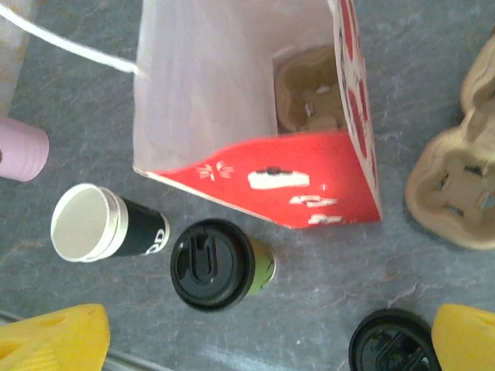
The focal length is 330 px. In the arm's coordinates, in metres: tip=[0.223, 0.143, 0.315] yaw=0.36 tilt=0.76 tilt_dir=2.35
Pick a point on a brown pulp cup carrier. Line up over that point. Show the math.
Brown pulp cup carrier: pixel (468, 191)
Going straight down, the gripper lands at: (366, 283)
Offset right in the image ~ 0.112 m
Offset up in the image ~ 0.096 m
Image right, in the arm's axes = (cos(yaw), sin(yaw)) = (cos(0.36), sin(0.36)) = (0.936, 0.352)
Image up, in the arm's axes = (-sin(yaw), cos(yaw)) = (-0.352, 0.936)
Move = offset right * image right + offset up * image up = 0.112 * (0.936, 0.352) + 0.096 * (-0.352, 0.936) = (0.071, 0.129) m
Target = tip + move = (0.223, 0.143) + (0.071, 0.129) = (0.294, 0.272) m
Distance to move = sqrt(0.071**2 + 0.129**2) = 0.147 m
Already lined up (within 0.02 m)? 0.147 >= 0.02, so no
